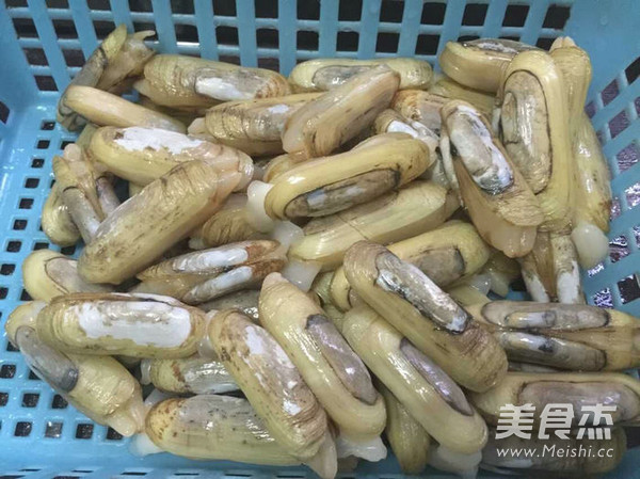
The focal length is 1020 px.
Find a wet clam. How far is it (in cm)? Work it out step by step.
Pixel: (122, 325)
Edges: (38, 321), (203, 330)
Size in the image = √((203 - 38)² + (330 - 321)²) = 165 px
Real size ≈ 5.6 cm
Distance = focal length × real size / size in the image = 1020 × 5.6 / 165 = 34.6 cm
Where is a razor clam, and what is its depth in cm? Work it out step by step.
Pixel: (539, 132)
Edges: (524, 53), (558, 230)
Size in the image = √((558 - 524)² + (230 - 53)²) = 180 px
Real size ≈ 6.5 cm
Distance = focal length × real size / size in the image = 1020 × 6.5 / 180 = 36.8 cm
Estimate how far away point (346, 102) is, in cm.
37.1
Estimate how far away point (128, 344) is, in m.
0.344
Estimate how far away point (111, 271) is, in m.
0.363
